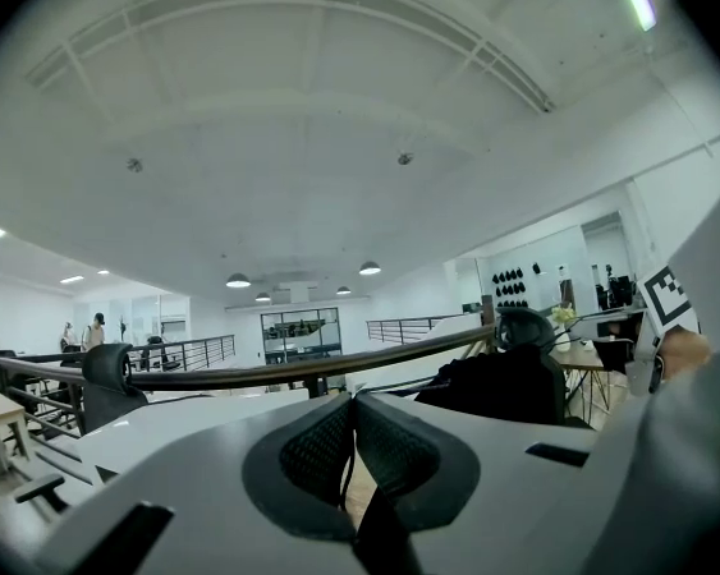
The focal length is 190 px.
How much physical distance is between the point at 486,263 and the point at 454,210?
87.06 inches

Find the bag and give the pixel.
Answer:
(501, 385)

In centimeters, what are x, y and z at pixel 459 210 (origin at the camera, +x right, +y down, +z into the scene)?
(180.7, -141.4, 320.2)

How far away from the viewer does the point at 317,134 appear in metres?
2.131

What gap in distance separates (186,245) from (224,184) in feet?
6.076

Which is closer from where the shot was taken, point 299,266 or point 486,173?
point 486,173

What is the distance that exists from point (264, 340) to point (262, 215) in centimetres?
508.1

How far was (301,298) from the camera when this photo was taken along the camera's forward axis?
19.962ft

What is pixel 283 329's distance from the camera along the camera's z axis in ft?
22.970

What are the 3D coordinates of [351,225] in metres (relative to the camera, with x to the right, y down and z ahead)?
(-0.194, -1.404, 4.258)

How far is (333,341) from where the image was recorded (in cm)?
754.8

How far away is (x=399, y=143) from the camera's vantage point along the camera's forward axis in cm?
243.9

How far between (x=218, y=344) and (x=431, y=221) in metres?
6.903

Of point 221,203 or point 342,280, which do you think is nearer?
point 221,203

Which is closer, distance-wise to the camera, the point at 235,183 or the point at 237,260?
the point at 235,183

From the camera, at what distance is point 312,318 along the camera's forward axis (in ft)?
24.465

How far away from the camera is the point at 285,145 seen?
2158 mm

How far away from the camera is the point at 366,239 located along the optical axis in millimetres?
4932
